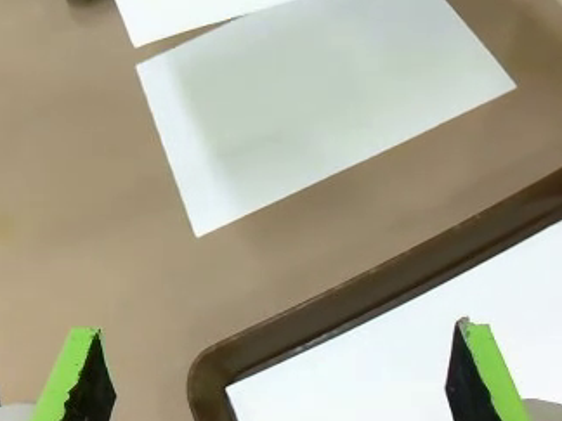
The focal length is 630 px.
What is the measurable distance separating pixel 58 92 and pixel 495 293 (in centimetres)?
45.6

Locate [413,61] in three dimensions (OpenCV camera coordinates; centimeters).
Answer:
(11.7, -12.9, 52.5)

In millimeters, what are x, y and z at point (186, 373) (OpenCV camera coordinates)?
(-69, 120, 444)

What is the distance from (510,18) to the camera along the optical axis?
52.5 cm

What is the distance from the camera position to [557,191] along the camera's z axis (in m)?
0.423

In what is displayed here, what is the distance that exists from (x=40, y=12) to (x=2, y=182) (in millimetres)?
233

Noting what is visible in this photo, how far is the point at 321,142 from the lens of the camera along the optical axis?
50.7 cm

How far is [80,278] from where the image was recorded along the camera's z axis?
19.60 inches

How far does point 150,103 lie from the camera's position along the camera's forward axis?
1.860ft

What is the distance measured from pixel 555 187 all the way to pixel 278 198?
8.40 inches

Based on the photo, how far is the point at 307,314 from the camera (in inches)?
16.48

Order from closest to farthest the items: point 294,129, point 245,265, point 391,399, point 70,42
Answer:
point 391,399
point 245,265
point 294,129
point 70,42

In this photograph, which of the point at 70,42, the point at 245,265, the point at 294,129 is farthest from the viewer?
the point at 70,42

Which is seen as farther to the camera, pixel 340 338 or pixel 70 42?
pixel 70 42

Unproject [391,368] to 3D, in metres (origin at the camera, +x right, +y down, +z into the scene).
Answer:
(0.074, 0.107, 0.409)

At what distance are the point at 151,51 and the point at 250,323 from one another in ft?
0.990

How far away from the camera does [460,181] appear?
465mm

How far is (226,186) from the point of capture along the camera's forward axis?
0.508m

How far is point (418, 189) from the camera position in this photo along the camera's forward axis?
1.540 feet

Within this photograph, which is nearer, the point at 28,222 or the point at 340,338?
the point at 340,338

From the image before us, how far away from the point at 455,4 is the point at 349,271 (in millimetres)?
277

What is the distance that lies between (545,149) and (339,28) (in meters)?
0.221

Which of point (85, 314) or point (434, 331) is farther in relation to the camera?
point (85, 314)
